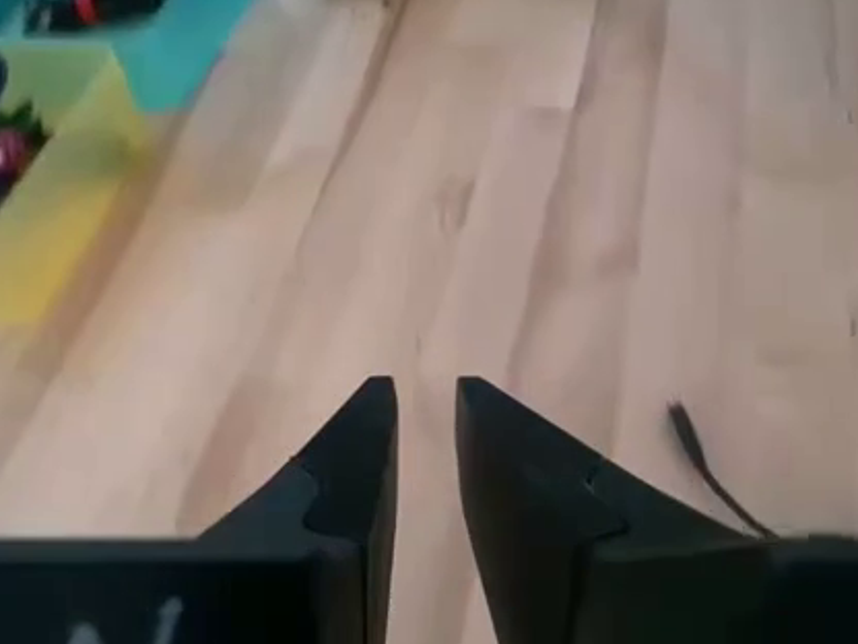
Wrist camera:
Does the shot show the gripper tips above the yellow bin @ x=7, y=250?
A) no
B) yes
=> A
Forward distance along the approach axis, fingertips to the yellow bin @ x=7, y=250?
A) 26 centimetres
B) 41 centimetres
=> A
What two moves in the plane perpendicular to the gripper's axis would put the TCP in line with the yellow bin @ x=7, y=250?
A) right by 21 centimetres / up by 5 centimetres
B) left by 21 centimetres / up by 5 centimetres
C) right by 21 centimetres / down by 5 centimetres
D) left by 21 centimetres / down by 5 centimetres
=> D
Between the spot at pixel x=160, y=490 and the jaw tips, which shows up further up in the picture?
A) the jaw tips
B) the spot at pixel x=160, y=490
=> A
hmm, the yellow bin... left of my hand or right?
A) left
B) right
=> A
